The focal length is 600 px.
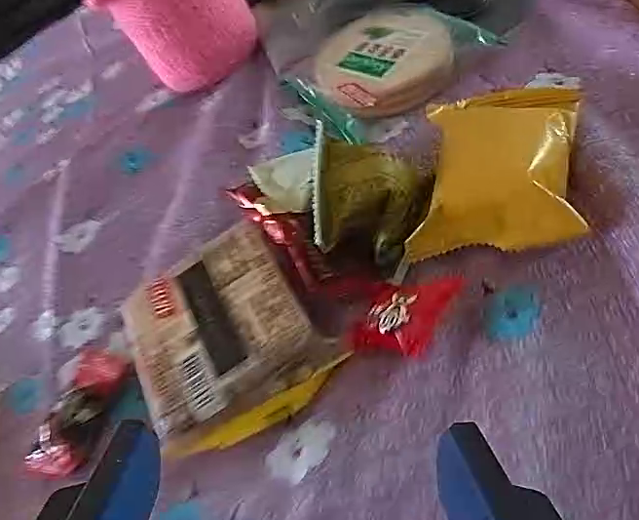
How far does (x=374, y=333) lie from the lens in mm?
204

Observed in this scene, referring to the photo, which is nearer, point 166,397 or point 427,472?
point 427,472

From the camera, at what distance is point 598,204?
0.668 feet

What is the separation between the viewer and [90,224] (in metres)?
0.320

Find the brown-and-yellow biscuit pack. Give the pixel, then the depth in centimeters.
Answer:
(224, 340), 21.7 centimeters

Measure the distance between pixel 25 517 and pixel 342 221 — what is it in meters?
0.184

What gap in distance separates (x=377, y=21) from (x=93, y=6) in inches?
6.70

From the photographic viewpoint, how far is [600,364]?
172mm

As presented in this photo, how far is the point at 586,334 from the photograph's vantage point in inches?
7.07

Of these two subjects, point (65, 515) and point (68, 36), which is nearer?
point (65, 515)

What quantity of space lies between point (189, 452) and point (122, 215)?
0.504 feet

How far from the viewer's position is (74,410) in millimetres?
231

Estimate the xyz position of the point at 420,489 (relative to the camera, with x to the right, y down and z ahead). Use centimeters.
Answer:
(3.2, 7.0, 17.3)

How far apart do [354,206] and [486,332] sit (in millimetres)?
63

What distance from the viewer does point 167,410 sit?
8.17 inches

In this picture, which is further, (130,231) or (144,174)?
(144,174)

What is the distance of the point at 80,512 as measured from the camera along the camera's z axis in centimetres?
8.2

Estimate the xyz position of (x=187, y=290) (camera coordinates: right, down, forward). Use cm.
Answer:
(-5.4, 1.2, 24.0)
